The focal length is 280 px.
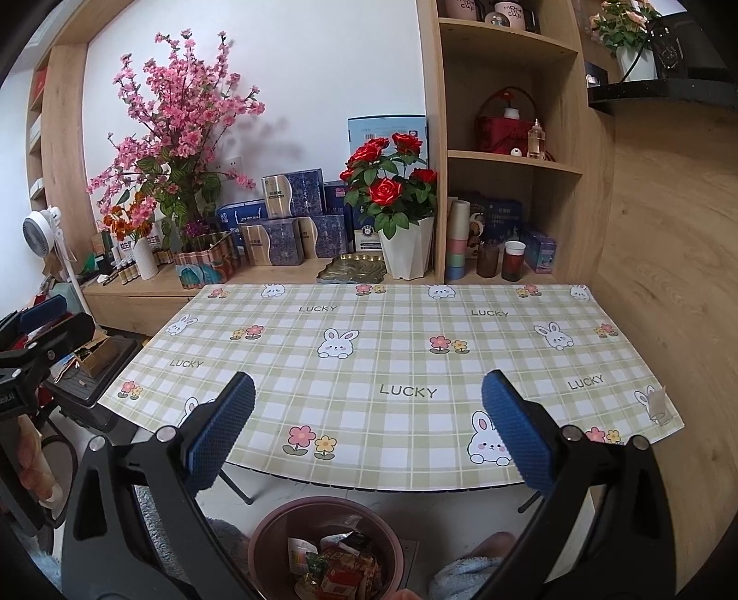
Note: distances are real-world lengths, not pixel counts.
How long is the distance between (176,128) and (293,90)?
47.1 centimetres

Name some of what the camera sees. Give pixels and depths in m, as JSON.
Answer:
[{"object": "green-checked rabbit-print tablecloth", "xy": [392, 360], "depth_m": 0.517}]

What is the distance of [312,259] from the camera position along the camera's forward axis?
104.7 cm

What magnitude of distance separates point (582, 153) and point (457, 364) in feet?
2.247

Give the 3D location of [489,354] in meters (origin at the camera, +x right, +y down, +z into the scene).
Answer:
(0.231, 0.113, 0.507)

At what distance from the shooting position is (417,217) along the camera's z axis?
0.750 metres

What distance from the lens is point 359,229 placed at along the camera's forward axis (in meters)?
1.029

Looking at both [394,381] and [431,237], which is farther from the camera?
[431,237]

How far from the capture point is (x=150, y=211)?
68.9 cm

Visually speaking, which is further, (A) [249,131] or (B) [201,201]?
(B) [201,201]

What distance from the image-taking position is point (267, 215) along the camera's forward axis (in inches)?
38.21

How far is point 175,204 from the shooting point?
0.968 metres

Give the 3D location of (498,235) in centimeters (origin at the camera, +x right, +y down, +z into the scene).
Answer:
(48.2, -22.7, 96.8)

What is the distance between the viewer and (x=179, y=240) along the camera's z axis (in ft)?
3.538

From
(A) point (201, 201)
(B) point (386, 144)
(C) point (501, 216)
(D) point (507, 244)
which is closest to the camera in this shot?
(B) point (386, 144)

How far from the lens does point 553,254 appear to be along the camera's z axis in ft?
2.617

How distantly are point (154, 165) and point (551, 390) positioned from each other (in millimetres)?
1429

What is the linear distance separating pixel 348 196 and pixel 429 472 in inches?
25.51
